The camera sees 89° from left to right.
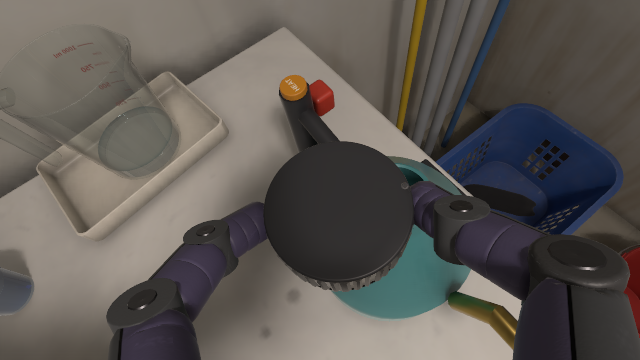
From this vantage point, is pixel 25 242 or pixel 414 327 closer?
pixel 414 327

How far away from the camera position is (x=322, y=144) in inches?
5.42

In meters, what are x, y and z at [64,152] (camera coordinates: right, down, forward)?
(-0.338, -0.036, 0.431)

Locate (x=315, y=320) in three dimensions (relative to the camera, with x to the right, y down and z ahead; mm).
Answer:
(-4, 140, 325)

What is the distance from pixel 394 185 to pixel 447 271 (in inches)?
5.84

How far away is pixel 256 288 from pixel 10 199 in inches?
14.44

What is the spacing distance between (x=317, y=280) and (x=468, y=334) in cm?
26.0

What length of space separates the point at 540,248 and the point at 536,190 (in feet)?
4.473

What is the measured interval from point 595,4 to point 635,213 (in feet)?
2.332

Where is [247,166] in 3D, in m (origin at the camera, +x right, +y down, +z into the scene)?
(-0.092, -0.017, 0.414)

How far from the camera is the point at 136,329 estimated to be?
7.6 centimetres

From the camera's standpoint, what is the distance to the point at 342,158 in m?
0.134

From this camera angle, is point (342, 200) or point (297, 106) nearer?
point (342, 200)

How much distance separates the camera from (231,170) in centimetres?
41.4

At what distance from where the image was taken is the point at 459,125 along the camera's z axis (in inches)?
54.40

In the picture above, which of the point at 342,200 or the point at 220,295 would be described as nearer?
the point at 342,200

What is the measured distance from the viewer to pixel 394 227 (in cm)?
11.8

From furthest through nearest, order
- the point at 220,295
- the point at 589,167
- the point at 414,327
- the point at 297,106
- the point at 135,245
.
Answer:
the point at 589,167
the point at 135,245
the point at 220,295
the point at 414,327
the point at 297,106

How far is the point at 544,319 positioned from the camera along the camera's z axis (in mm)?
65

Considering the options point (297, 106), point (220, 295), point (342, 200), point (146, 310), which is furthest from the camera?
point (220, 295)

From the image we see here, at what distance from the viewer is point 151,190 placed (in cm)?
39.5

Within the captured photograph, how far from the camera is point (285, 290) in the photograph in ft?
1.120

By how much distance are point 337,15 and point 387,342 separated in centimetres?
56.2
